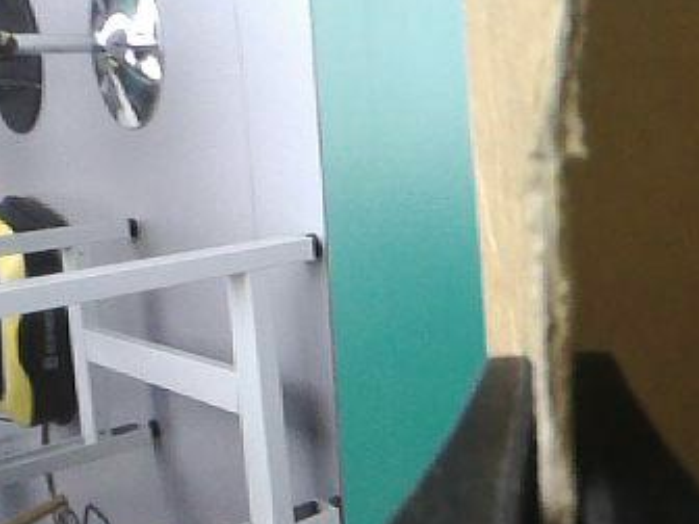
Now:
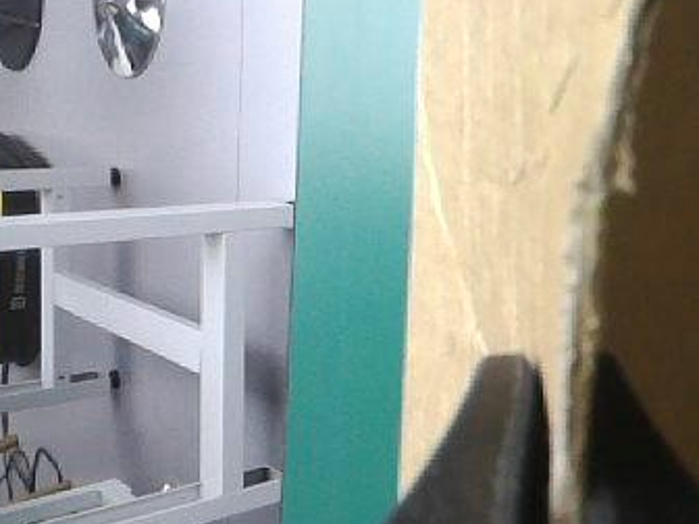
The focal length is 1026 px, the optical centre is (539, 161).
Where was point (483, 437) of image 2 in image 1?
on the gripper
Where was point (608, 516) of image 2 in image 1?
on the gripper
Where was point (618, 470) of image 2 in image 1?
on the gripper
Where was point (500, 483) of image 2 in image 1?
on the gripper
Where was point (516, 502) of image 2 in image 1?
on the gripper
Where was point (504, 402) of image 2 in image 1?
on the gripper
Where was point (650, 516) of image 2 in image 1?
on the gripper
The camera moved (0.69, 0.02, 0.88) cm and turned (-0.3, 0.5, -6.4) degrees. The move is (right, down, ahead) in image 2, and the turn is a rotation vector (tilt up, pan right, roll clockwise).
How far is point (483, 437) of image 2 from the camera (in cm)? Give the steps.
In image 1: it moves with the camera, so can't triangulate
Depth by eye ≈ 9.5 cm
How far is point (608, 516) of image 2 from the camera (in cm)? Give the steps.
In image 1: it moves with the camera, so can't triangulate
Depth by eye ≈ 8.2 cm
